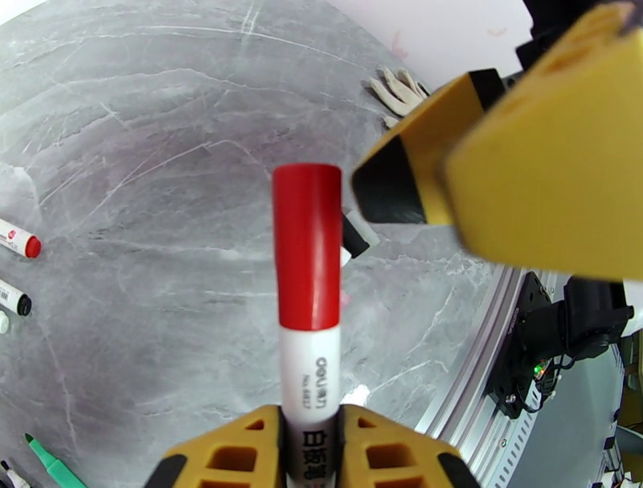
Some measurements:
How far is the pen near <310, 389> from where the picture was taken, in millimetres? 76 mm
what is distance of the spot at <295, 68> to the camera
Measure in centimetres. 34.7 cm
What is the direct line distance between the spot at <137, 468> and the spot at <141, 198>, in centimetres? 18.9 cm
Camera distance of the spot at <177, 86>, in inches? 10.6 in
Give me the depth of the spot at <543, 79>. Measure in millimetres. 34 mm
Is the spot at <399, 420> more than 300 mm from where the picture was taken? No
